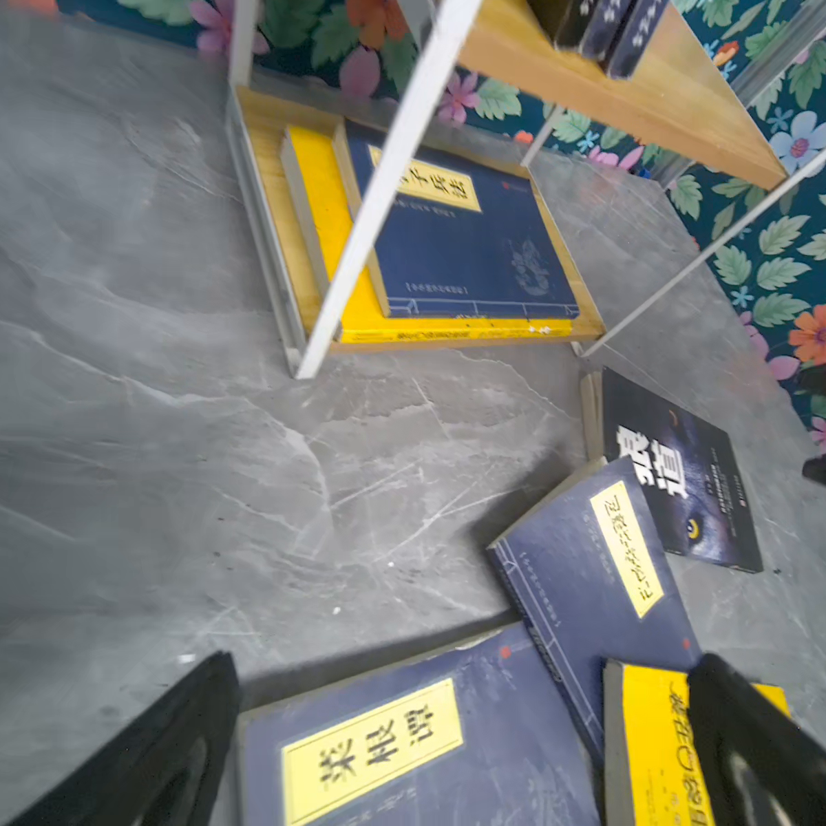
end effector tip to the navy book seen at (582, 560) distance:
10 inches.
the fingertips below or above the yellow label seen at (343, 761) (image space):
Above.
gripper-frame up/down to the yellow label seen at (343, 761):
5 inches down.
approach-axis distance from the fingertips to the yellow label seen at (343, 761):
2 inches.
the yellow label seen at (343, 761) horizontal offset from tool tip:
2 inches to the left.
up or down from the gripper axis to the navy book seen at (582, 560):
Down.
